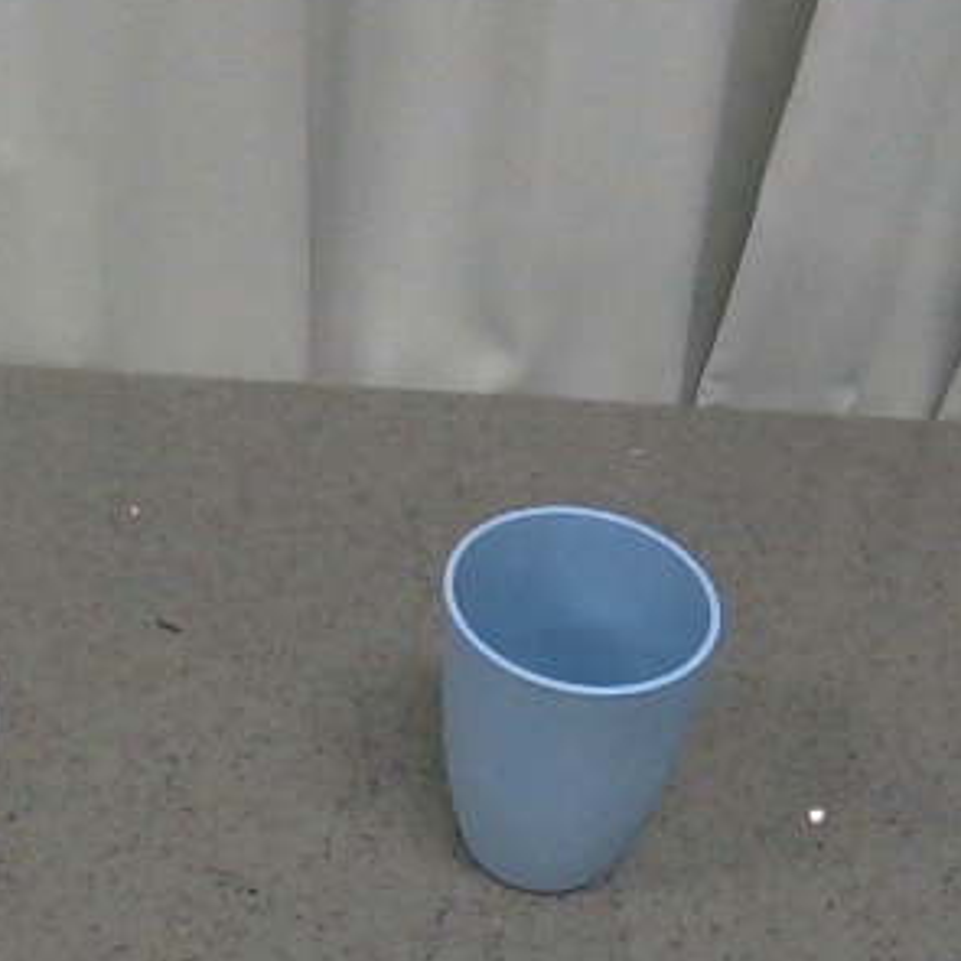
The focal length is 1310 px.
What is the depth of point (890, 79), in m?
0.56
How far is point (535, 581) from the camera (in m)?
0.41
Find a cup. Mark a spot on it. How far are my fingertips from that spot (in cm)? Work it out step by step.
Where the fingertips would meet: pixel (514, 714), depth ≈ 10.2 cm
Cup: pixel (578, 614), depth ≈ 42.1 cm
Forward = object depth - fingertip depth = 42.1 - 10.2 = 31.9 cm
Right of the fingertips ≈ 4.9 cm
Down from the fingertips ≈ 3.5 cm
Distance = √(forward² + right² + down²) = √(31.9² + 4.9² + 3.5²) = 32.5 cm
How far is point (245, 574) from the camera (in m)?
0.54
